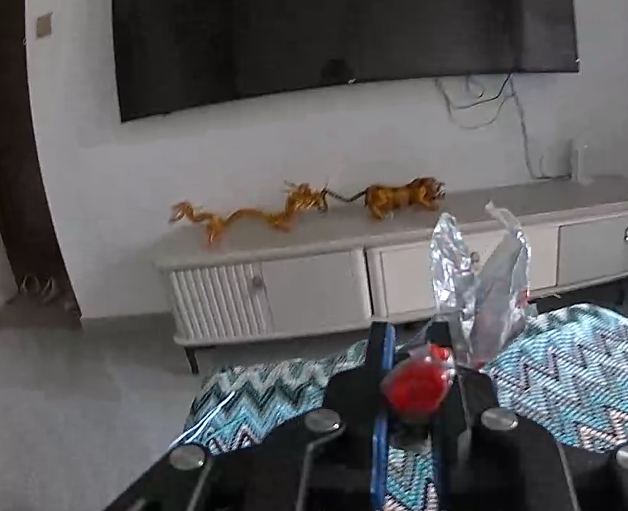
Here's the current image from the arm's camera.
camera to point (201, 127) distance pls
Answer in feet.
Answer:
4.6 ft
Which is at a greater distance from the camera, point (502, 159) or point (93, 308)?
Answer:
Point (93, 308)
please estimate depth for point (620, 118)
Answer in feet.
Answer:
4.4 ft
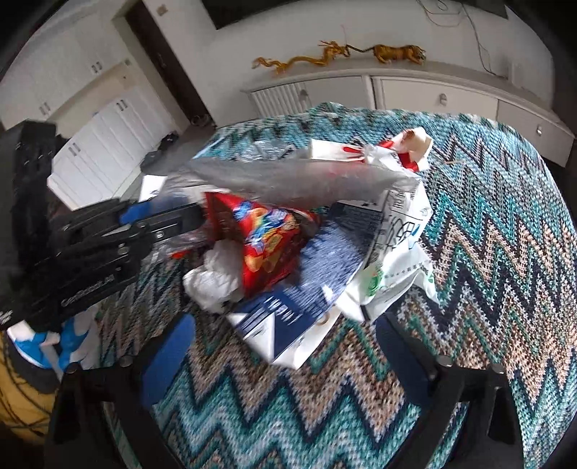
camera to point (390, 239) distance pls
Answer in feet.
Answer:
0.4 ft
Which is at a greater distance from the camera, point (353, 312) or point (444, 183)?
Answer:
Point (444, 183)
please estimate depth for point (319, 80)
Answer in feet.
Answer:
2.5 ft
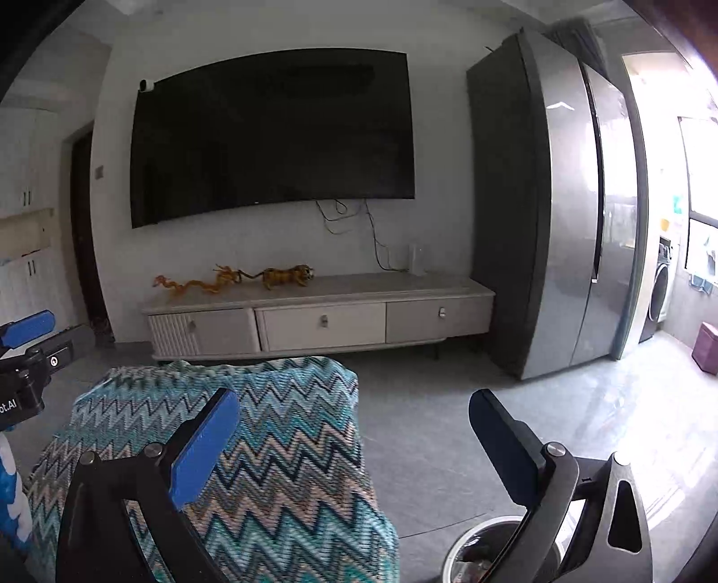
camera to point (157, 332) distance pls
Answer in feet.
Answer:
3.8 ft
Which is at a greater distance from the camera, point (510, 219) or point (165, 436)?
Answer:
Point (510, 219)
please estimate depth for point (146, 217)
Answer in feet.
Answer:
3.7 ft
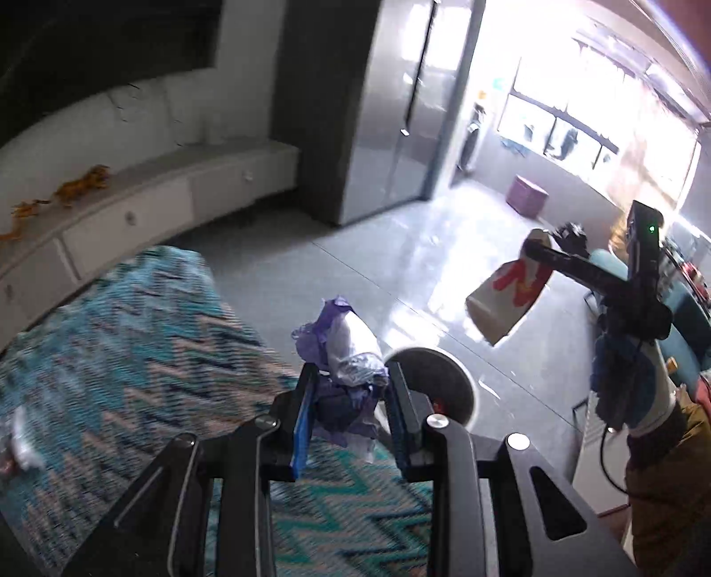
camera to point (269, 404) distance pls
Answer in feet.
Answer:
0.8 ft
Which is at a greater distance from the camera, point (248, 277) or point (357, 366)?
Answer:
Point (248, 277)
please estimate depth for point (321, 340)
Answer in feet.
Answer:
0.4 ft
